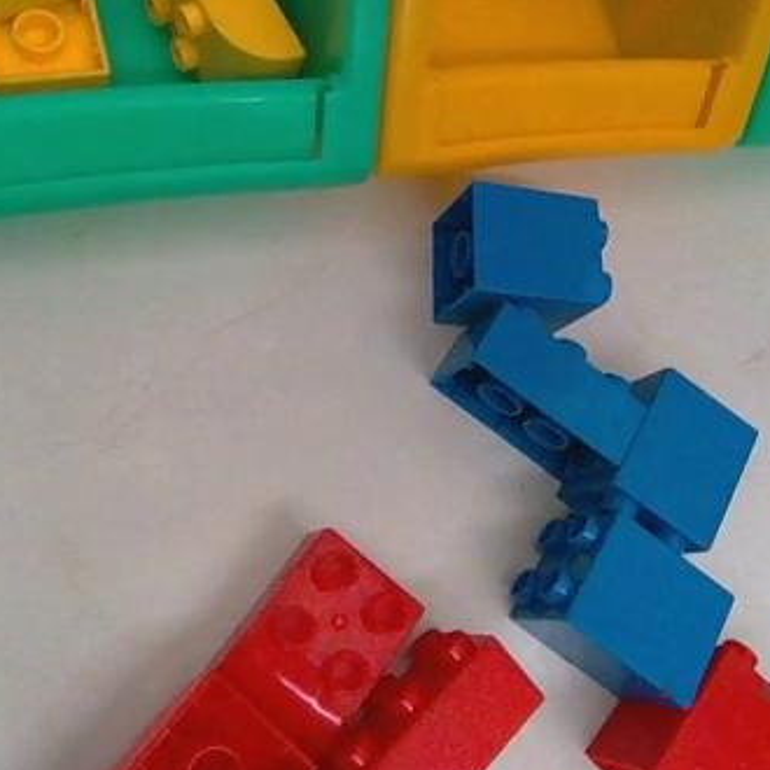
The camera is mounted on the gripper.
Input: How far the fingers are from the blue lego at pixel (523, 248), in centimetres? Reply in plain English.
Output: Straight-line range from the fingertips to the blue lego at pixel (523, 248): 17 cm.
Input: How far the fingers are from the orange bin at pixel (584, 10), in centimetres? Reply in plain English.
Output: Straight-line range from the fingertips to the orange bin: 27 cm.
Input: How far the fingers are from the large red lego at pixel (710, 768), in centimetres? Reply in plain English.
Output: Straight-line range from the fingertips to the large red lego at pixel (710, 768): 17 cm.
